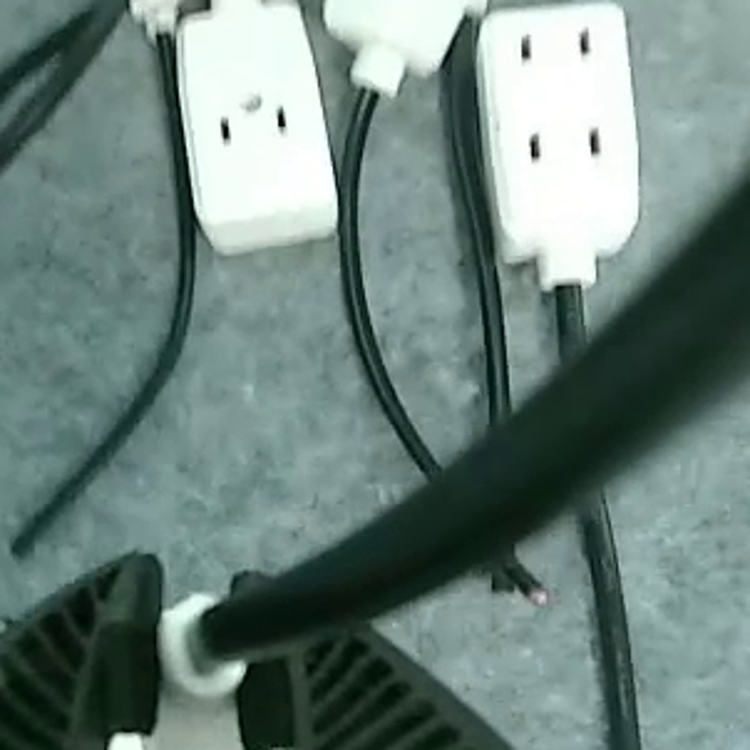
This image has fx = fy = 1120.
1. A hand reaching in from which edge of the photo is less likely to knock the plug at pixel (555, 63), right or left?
left
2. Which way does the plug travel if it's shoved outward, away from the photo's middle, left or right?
right
